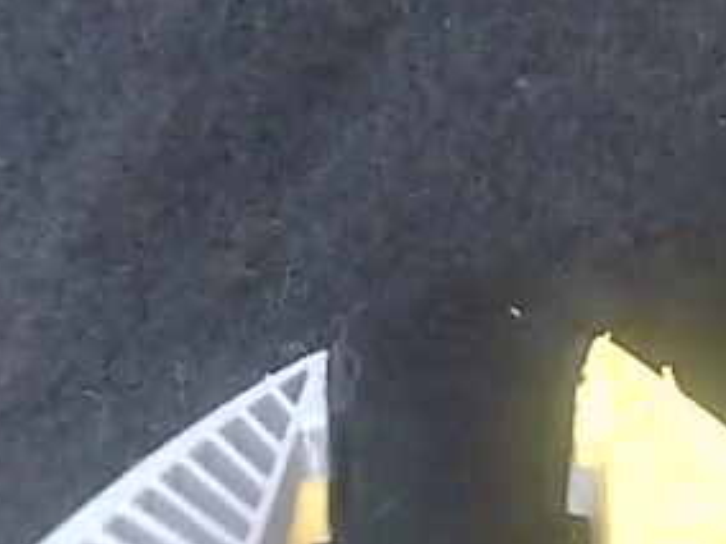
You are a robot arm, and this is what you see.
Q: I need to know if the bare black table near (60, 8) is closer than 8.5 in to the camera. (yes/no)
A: Yes
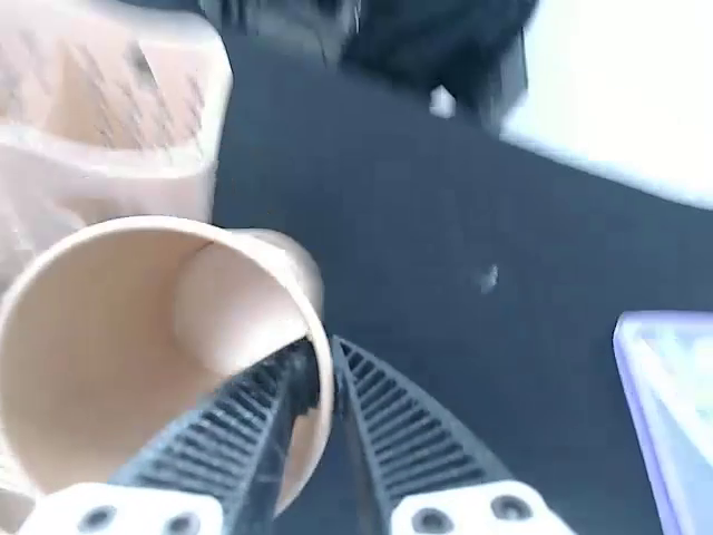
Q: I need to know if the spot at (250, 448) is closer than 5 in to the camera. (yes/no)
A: Yes
